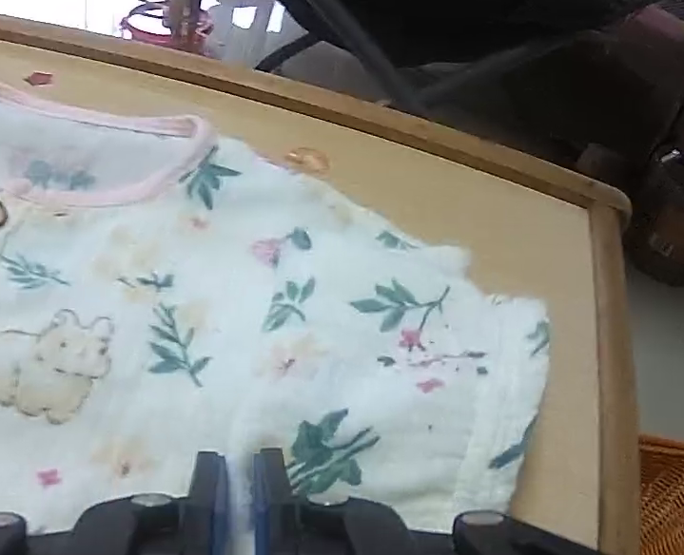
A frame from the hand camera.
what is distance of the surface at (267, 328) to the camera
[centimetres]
20.9 centimetres
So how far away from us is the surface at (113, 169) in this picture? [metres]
0.257 metres
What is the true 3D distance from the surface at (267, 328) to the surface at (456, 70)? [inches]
23.1 inches
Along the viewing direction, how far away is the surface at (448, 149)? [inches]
12.6 inches
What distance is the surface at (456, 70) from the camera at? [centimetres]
72.7 centimetres
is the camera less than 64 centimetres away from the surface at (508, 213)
Yes
